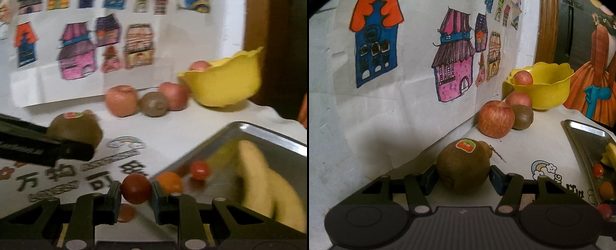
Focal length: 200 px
depth of the bananas seen at (267, 181)
[A] 19 cm [B] 33 cm [C] 55 cm [D] 93 cm
A
depth of pixel (247, 228)
[A] 6 cm [B] 3 cm [C] 2 cm
A
depth of the steel tray seen at (270, 140)
[A] 57 cm [B] 35 cm [C] 13 cm [D] 21 cm
B
depth of pixel (260, 206)
[A] 17 cm [B] 36 cm
A
depth of the cherry tomato seen at (136, 188)
[A] 19 cm [B] 12 cm [C] 32 cm
B
